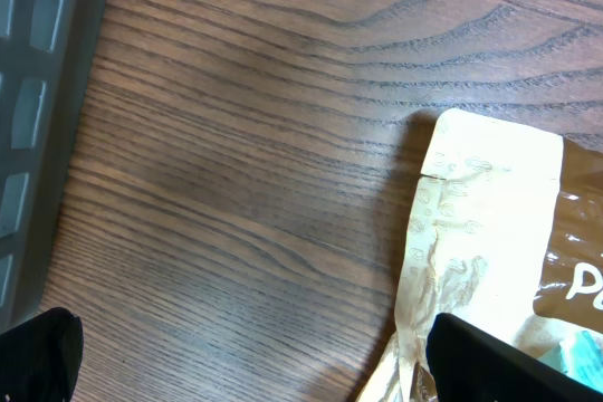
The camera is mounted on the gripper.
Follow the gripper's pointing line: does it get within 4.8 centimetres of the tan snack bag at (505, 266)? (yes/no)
No.

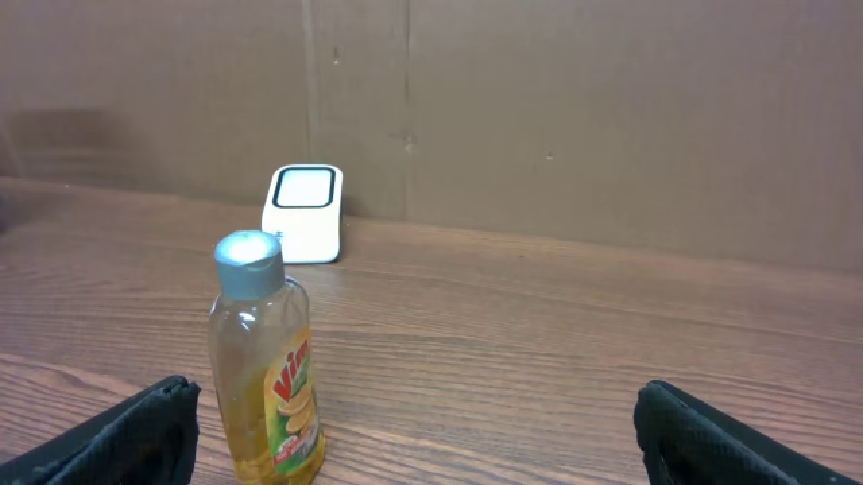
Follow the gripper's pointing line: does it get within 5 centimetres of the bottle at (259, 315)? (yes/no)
No.

